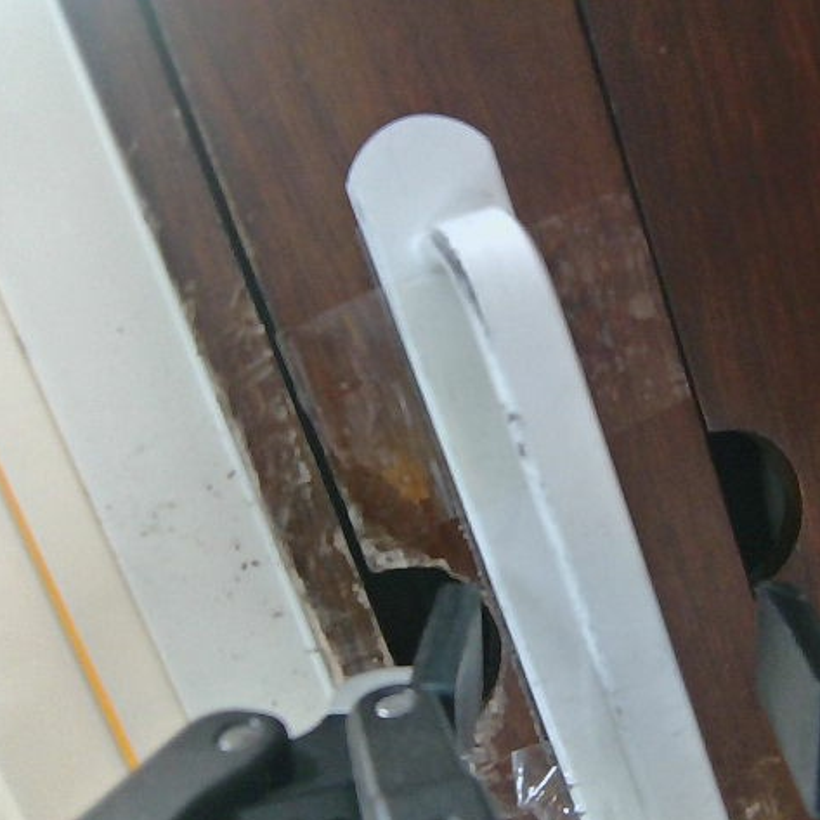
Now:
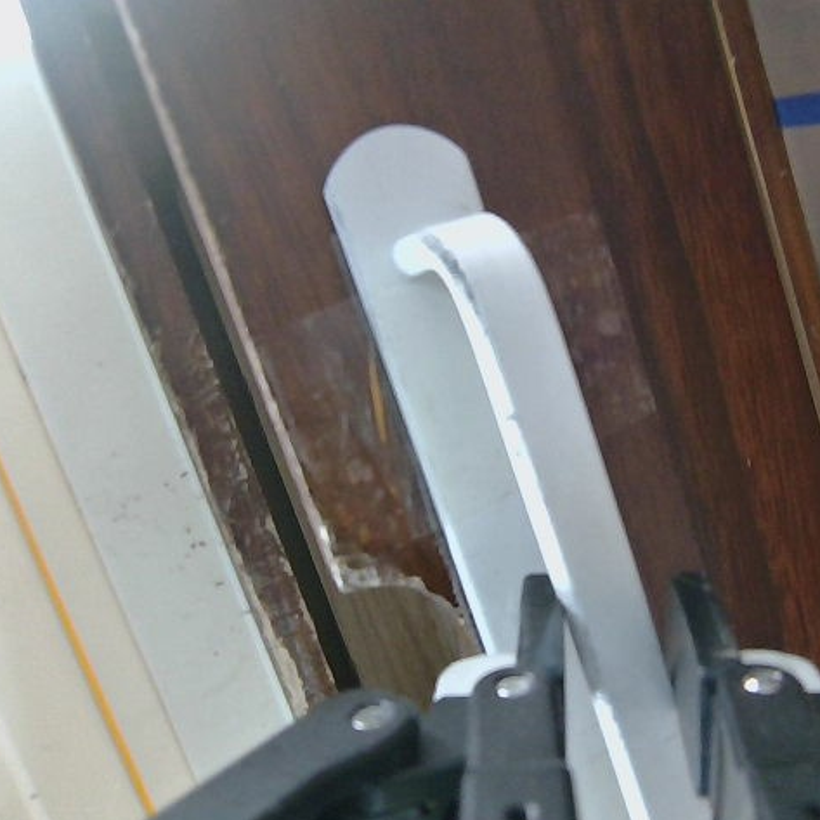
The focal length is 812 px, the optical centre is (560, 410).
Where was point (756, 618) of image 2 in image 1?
out of view
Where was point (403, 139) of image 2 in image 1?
moved
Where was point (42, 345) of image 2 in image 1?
[44, 306]
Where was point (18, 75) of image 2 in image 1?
out of view
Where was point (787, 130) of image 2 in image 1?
out of view
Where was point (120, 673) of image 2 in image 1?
[156, 727]
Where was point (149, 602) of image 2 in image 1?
[191, 638]
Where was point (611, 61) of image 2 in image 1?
out of view
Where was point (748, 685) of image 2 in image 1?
on the gripper
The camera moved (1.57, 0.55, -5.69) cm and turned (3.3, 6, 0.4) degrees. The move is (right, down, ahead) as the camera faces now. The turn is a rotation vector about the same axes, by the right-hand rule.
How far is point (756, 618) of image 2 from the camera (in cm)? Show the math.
In image 1: out of view, so can't triangulate
Depth by eye ≈ 27.2 cm
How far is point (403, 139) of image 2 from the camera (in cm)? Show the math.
In image 1: it moved, so can't triangulate
Depth by eye ≈ 15.9 cm
